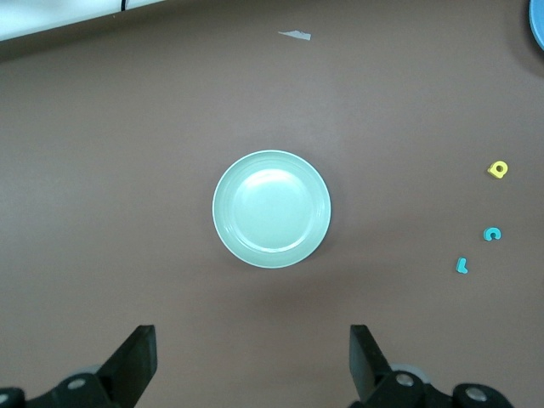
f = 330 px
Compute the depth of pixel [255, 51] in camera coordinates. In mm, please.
554 mm.
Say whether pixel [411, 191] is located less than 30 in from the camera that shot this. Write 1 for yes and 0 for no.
1
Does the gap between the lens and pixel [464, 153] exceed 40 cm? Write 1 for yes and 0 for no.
1
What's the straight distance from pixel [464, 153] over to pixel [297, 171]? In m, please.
0.279 m.
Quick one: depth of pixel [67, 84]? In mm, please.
580 mm.
